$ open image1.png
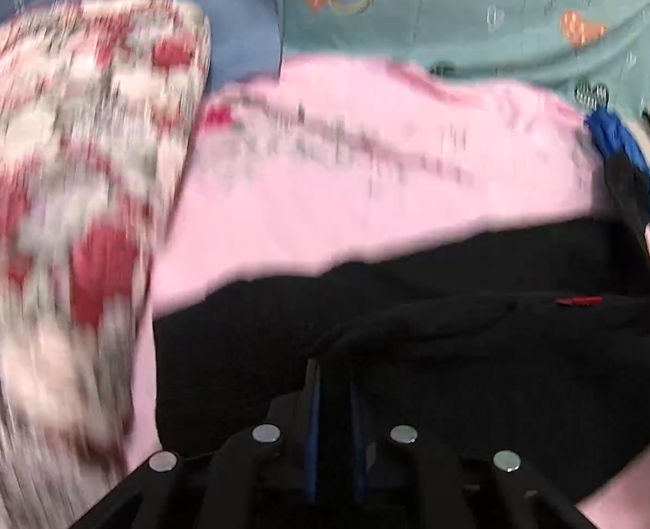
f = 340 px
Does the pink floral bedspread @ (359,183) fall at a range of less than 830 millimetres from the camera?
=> Yep
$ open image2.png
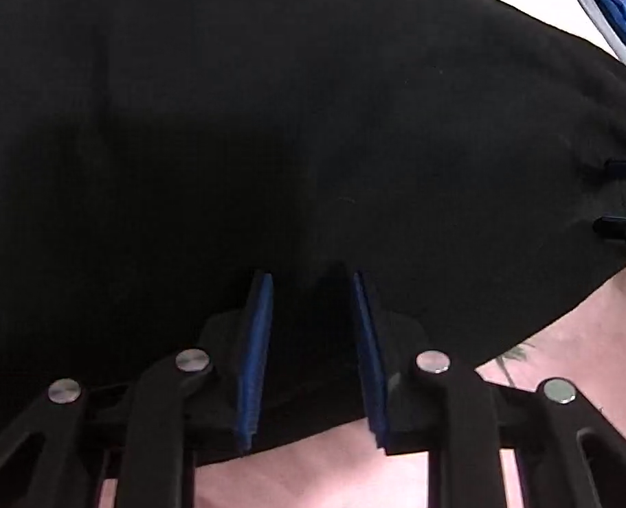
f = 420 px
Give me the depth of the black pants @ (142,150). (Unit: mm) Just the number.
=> 121
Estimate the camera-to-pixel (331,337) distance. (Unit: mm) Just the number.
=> 135
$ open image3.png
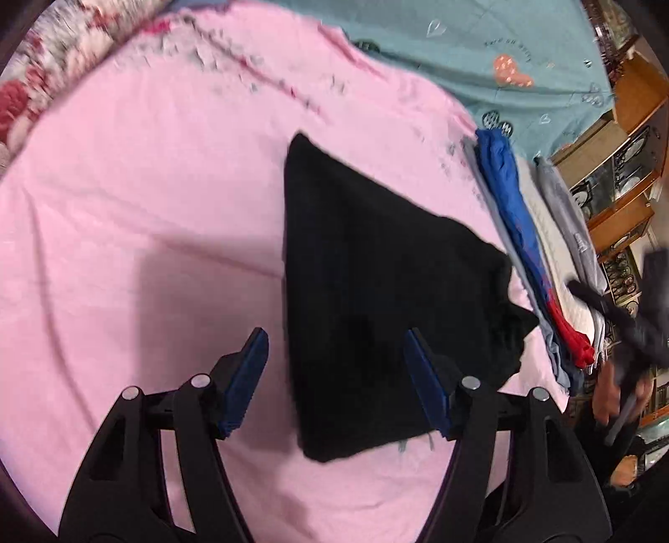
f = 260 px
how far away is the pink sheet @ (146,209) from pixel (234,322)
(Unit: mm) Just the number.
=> 103
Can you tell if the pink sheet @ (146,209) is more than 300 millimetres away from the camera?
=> Nope
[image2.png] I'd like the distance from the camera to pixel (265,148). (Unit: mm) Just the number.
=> 138
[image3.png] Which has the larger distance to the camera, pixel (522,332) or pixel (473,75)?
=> pixel (473,75)
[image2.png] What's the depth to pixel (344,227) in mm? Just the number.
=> 144
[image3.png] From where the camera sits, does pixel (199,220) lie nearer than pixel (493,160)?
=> Yep
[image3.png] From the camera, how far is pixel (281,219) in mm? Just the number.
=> 195
